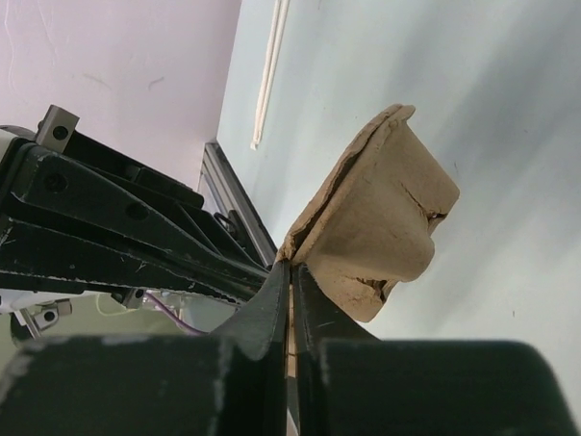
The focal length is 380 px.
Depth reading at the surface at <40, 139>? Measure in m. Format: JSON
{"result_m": 0.159}

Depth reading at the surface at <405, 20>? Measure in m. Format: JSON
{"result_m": 0.318}

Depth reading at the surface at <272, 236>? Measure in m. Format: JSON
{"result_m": 0.562}

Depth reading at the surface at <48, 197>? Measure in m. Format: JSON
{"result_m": 0.148}

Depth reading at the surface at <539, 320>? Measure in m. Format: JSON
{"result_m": 0.232}

